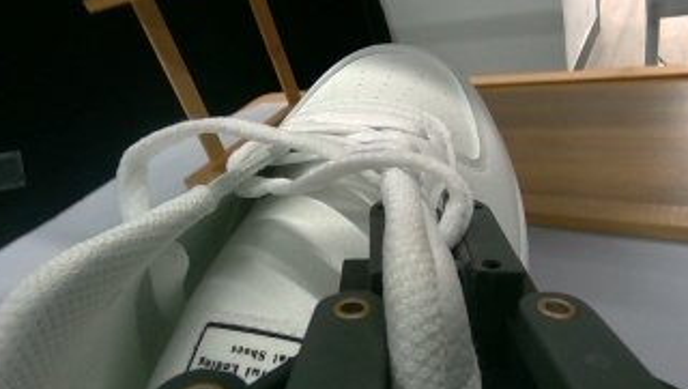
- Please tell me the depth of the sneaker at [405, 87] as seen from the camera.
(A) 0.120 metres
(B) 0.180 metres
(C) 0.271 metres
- B
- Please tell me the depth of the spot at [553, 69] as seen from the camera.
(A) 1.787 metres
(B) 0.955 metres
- A
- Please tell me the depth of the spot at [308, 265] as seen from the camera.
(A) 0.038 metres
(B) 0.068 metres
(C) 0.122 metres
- C
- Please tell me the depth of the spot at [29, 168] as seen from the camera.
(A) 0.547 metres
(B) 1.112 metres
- B
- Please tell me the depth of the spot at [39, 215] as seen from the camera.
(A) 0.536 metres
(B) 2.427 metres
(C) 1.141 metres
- C
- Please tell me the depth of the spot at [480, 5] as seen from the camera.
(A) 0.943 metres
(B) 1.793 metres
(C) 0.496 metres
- B
